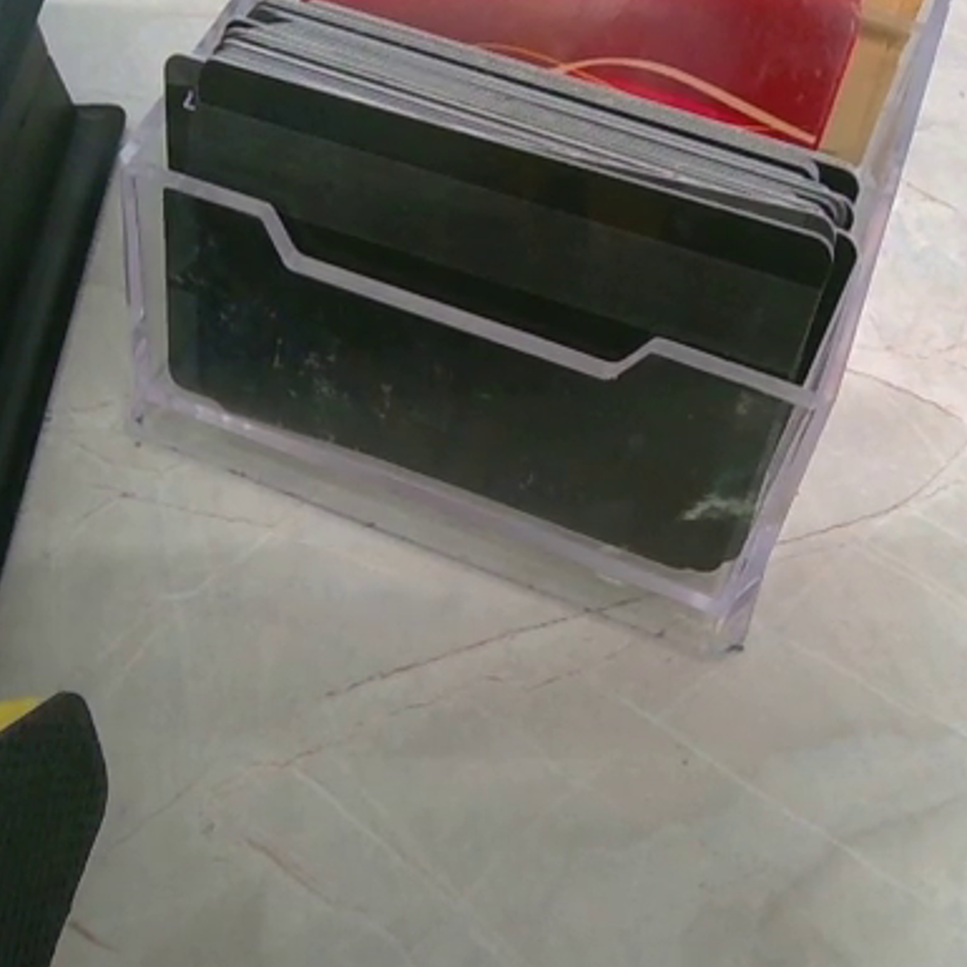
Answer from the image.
The gripper needs to line up with the red credit card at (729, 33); what side-to-side move does that take, in m? 0.02 m right
find the forward offset of the red credit card from the fingertips along the gripper's pointing direction
Report lengths in m. 0.09 m
How far should the fingers shift up or down, in the wrist frame, to be in line with the red credit card, in m? 0.05 m up
